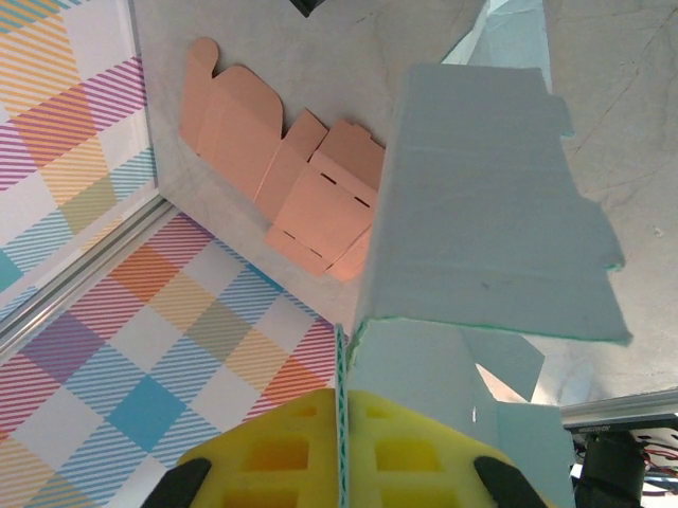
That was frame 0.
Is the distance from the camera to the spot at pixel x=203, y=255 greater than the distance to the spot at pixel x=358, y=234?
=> Yes
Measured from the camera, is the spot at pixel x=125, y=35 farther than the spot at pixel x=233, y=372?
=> No
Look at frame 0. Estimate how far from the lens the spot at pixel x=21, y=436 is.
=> ~0.609 meters
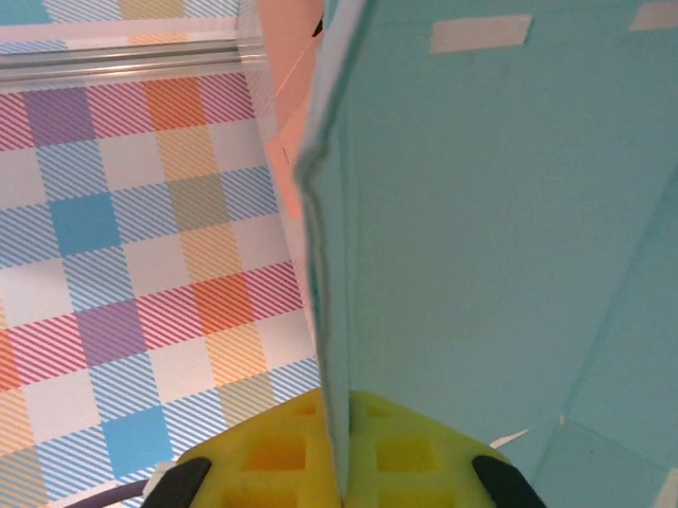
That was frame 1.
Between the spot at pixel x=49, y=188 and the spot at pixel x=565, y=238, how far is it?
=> ~0.716 meters
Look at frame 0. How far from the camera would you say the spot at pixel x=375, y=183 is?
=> ~0.417 meters
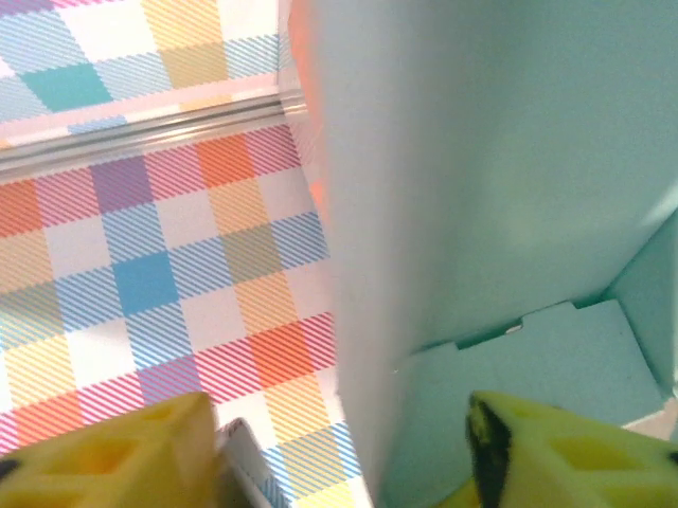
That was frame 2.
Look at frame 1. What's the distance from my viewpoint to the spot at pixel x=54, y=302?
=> ~0.625 meters
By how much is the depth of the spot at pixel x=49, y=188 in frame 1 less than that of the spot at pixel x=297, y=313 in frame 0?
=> 0.180 meters
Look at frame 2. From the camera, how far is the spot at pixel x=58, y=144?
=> ~0.668 meters
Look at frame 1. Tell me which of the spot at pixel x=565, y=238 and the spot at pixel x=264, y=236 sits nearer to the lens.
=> The spot at pixel x=565, y=238
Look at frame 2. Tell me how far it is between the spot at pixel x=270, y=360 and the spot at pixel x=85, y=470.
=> ~0.618 meters
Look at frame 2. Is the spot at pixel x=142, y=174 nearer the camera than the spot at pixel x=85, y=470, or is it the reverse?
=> The spot at pixel x=85, y=470
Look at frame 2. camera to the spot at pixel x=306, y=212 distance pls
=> ~0.733 meters
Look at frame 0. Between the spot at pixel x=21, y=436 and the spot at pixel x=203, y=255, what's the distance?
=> ~0.394 meters
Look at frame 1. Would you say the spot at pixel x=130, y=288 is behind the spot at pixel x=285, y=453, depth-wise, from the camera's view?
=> Yes
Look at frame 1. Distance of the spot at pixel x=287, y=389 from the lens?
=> ~0.717 meters
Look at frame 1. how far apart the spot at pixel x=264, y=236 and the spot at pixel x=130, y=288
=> ~0.229 meters
